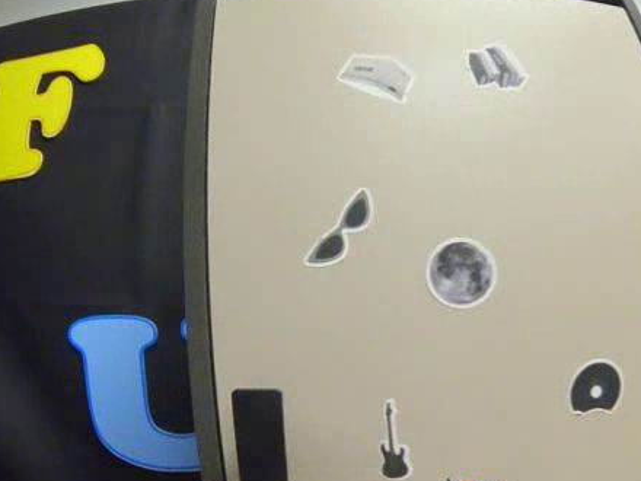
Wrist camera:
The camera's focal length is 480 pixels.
### Say which is more distant from the camera: pixel (89, 235) or pixel (239, 471). Answer in a sentence.
Of pixel (89, 235) and pixel (239, 471), the more remote from the camera is pixel (89, 235).

### The tall cabinet @ (458, 328) — depth? Report lengths in centimeters. Tell me briefly.
The tall cabinet @ (458, 328) sits 26.7 centimetres from the camera.

### What is the depth value of the black rectangular handle @ (262, 474)? Report lengths in centimeters. Answer in a sentence.
Along the camera's viewing axis, the black rectangular handle @ (262, 474) is 25.7 centimetres out.

### I'd like to know the distance between the tall cabinet @ (458, 328) and the black rectangular handle @ (262, 474). Report lengths in centimeters. Answer in a sentence.
In the real scene, the tall cabinet @ (458, 328) and the black rectangular handle @ (262, 474) are separated by 15.7 centimetres, point to point.

### In this picture, how far from the camera is pixel (233, 299)? Report lengths in centimeters. Answer in a sentence.
From where the picture was taken, pixel (233, 299) is about 27.7 centimetres away.

